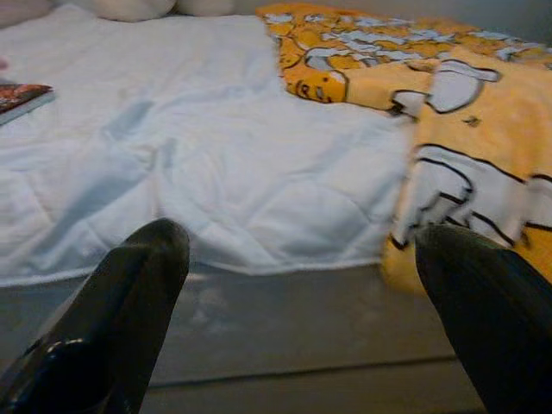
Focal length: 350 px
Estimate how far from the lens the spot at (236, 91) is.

24.3 in

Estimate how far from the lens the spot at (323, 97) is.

23.7 in

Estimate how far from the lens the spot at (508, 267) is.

2.8 in

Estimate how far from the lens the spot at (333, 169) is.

17.1 in

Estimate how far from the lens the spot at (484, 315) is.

2.9 in

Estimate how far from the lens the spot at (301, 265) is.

14.8 in

